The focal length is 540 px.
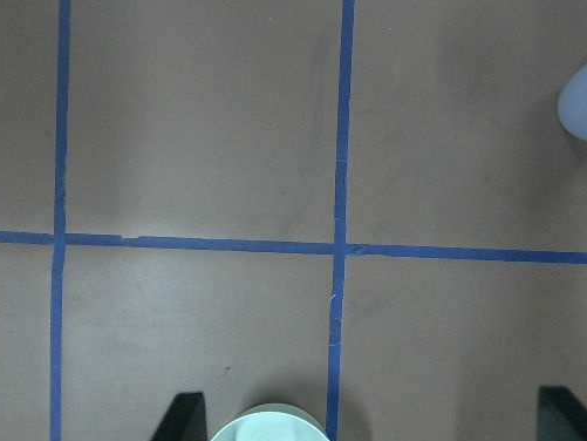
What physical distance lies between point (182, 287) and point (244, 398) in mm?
112

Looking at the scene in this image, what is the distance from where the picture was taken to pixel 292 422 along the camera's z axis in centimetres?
49.0

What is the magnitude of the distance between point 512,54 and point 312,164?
195 mm

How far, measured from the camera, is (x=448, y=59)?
454 mm

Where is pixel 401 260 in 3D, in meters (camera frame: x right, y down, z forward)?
(0.094, 0.035, 0.471)

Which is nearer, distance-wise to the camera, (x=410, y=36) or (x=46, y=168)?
(x=410, y=36)

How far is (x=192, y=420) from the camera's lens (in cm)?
13.5

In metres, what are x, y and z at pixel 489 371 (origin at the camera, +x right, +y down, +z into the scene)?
(0.172, 0.133, 0.473)

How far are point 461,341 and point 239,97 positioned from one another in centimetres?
28.7

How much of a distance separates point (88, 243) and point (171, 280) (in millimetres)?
80

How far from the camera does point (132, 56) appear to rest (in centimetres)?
47.4

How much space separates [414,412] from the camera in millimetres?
481

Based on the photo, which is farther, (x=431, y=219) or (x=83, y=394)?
(x=83, y=394)

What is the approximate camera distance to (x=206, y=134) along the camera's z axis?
0.47m

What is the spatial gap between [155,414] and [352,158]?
28.7cm

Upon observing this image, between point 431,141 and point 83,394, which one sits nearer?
point 431,141

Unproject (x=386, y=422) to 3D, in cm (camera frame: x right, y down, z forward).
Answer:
(8.2, 17.9, 48.4)

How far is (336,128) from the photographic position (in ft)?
1.53

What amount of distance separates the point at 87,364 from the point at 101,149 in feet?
0.62

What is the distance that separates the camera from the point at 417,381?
0.48m

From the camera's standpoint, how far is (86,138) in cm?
48.3
